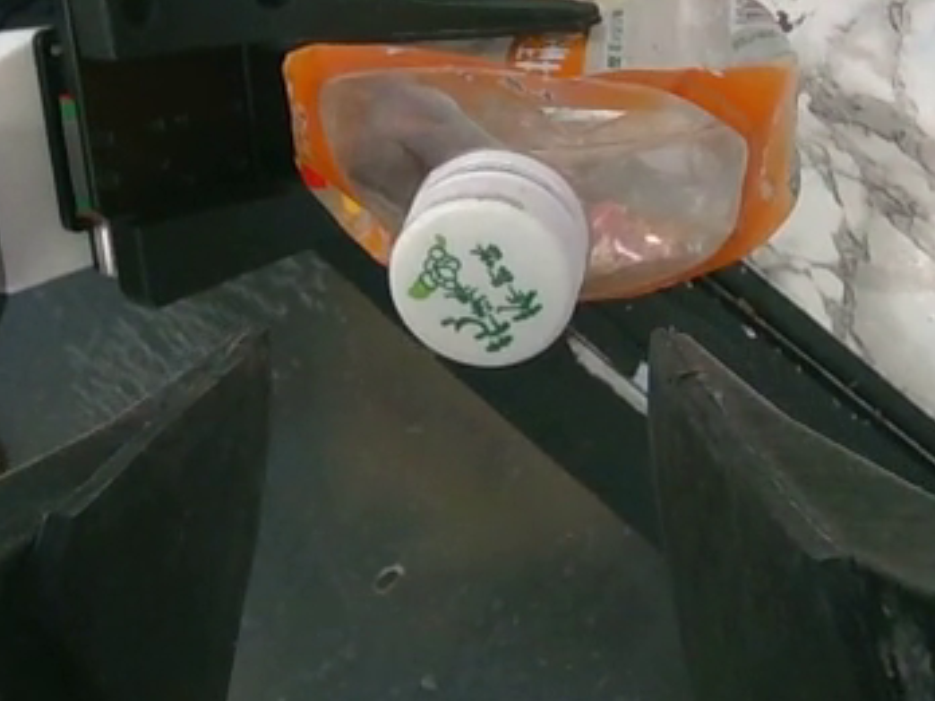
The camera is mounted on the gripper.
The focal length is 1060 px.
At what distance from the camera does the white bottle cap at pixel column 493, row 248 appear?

The camera is 15.9 centimeters from the white bottle cap at pixel column 493, row 248.

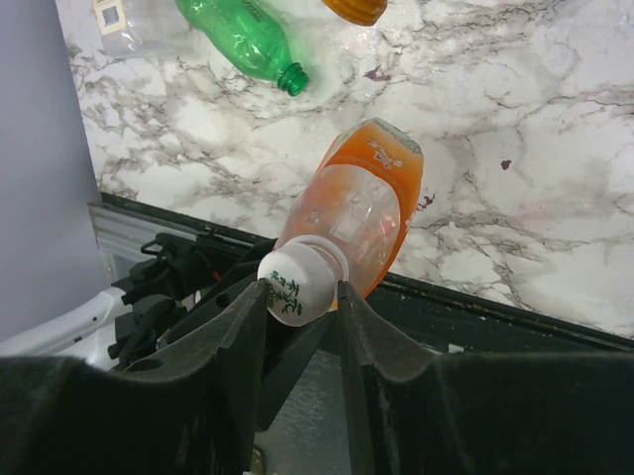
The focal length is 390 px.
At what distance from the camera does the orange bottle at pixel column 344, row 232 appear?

The camera is 17.9 centimeters from the orange bottle at pixel column 344, row 232.

